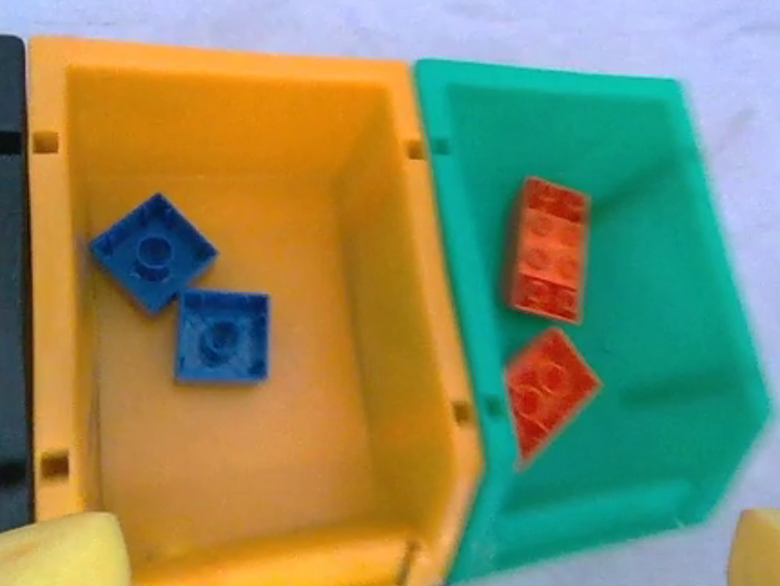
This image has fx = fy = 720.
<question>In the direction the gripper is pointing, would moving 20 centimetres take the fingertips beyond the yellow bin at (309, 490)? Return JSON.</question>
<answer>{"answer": true}</answer>
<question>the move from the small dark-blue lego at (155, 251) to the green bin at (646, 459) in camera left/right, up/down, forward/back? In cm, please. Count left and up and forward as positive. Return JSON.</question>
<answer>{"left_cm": -19.6, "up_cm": -9.0, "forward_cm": 5.4}</answer>
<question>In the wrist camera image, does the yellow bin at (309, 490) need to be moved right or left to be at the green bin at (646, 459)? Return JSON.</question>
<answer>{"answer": "right"}</answer>
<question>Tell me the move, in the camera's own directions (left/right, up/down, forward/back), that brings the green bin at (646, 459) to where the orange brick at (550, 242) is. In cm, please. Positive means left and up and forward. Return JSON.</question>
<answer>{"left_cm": 4.2, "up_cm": 9.6, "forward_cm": 0.5}</answer>
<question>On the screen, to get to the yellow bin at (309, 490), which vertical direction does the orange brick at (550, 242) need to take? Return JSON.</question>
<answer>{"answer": "down"}</answer>
